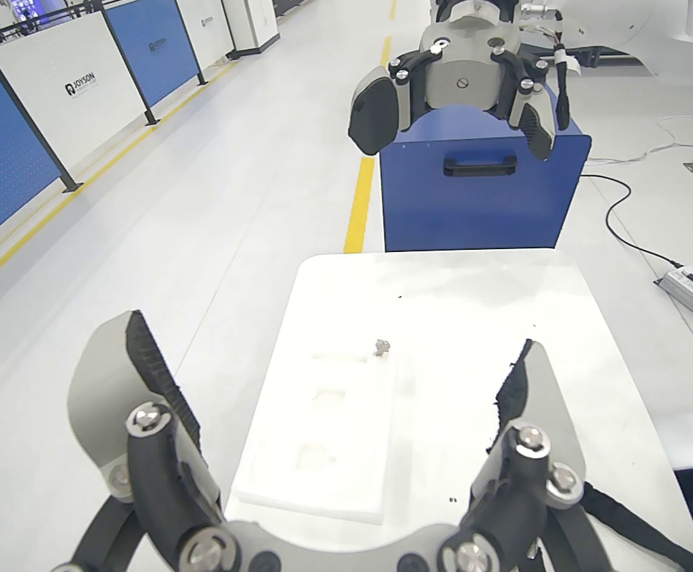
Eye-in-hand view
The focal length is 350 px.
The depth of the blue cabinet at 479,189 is 0.77 metres.
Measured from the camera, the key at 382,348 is 0.58 metres away.
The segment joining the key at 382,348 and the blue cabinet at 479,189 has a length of 0.43 metres.
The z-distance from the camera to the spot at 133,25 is 3.72 metres.
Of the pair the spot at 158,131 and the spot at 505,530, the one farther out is the spot at 158,131.
